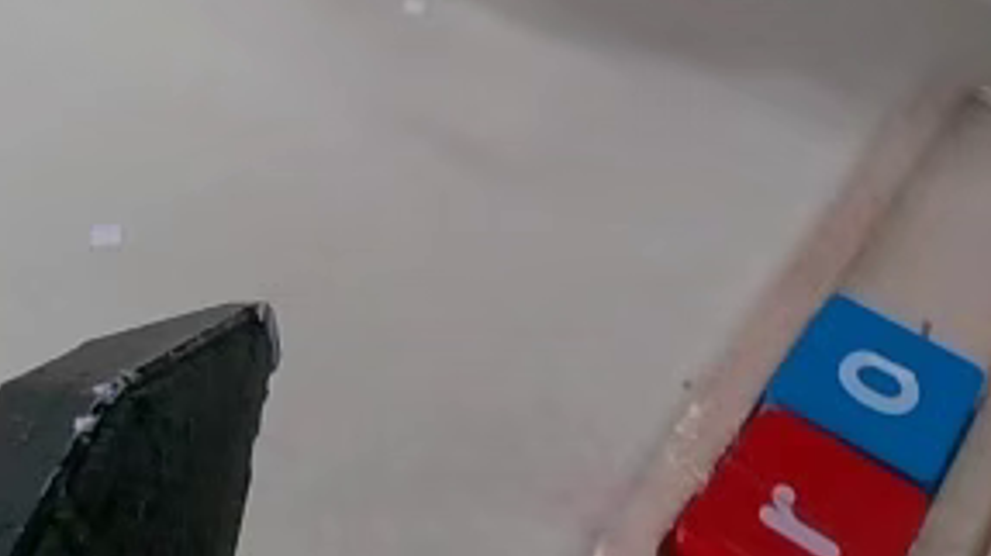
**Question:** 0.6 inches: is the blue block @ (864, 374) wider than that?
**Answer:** yes

